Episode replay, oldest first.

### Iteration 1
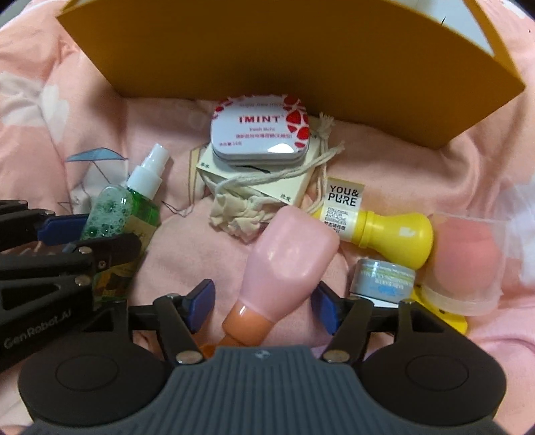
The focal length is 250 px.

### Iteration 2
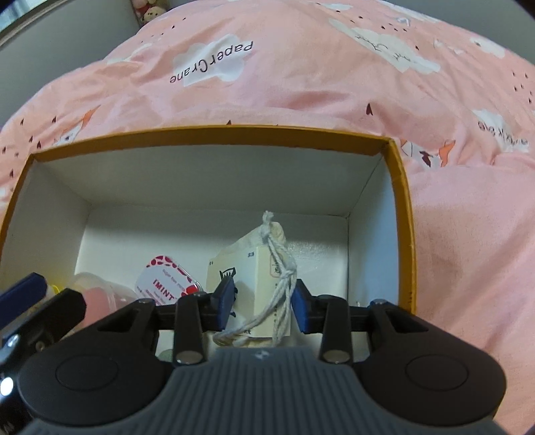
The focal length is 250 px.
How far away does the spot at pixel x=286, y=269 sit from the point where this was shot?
12.8cm
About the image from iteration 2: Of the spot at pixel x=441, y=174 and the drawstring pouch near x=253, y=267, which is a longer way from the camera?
the spot at pixel x=441, y=174
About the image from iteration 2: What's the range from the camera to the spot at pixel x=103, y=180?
19.6cm
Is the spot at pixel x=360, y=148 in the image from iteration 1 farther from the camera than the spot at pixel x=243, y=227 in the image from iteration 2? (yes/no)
no
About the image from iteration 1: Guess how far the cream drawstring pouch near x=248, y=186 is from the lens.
14.9cm
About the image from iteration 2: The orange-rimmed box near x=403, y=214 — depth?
11.1cm
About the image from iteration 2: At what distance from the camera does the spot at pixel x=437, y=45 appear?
40.2cm
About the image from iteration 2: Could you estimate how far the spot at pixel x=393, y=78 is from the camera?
29.7cm
